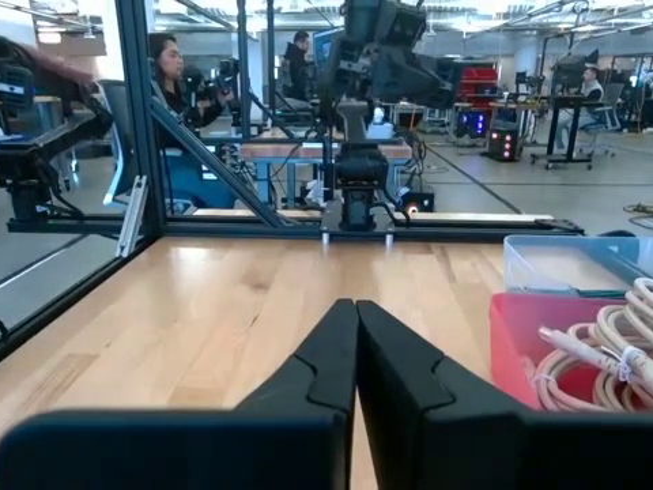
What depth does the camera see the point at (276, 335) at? 46.7 centimeters.
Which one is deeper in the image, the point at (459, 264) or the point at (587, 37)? The point at (587, 37).
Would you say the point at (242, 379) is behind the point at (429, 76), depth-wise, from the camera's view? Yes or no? No.
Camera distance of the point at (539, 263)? 53.9 centimeters.
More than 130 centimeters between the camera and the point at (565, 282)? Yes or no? No.
